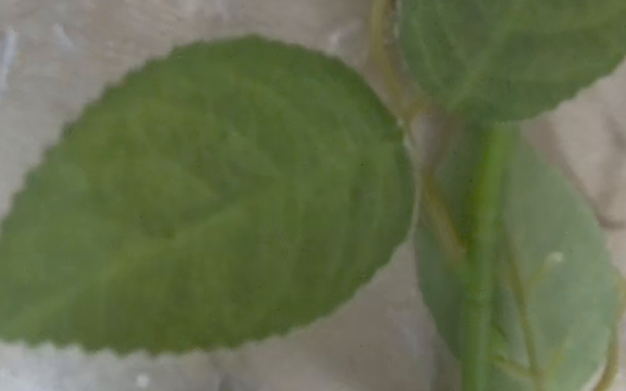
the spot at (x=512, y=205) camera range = 0.093 meters
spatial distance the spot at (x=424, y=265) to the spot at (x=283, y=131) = 0.033 meters
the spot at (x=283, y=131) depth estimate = 0.086 meters
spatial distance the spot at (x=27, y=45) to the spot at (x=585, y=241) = 0.099 meters
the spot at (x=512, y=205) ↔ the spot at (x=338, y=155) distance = 0.033 meters
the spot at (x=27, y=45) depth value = 0.085 meters
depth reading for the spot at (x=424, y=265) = 0.094 meters
